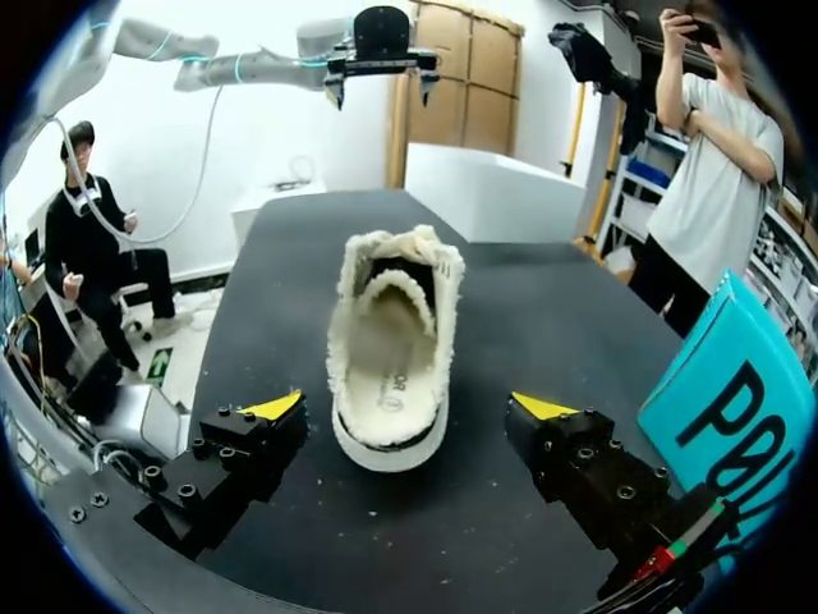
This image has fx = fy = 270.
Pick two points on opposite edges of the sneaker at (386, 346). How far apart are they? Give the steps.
Physical span ≈ 7.7 cm
Opposite edges: (329, 340), (452, 354)
Span in the image = √((452 - 329)² + (354 - 340)²) = 124 px
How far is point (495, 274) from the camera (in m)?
0.377
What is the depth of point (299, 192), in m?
1.206
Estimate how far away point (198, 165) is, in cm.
106.8
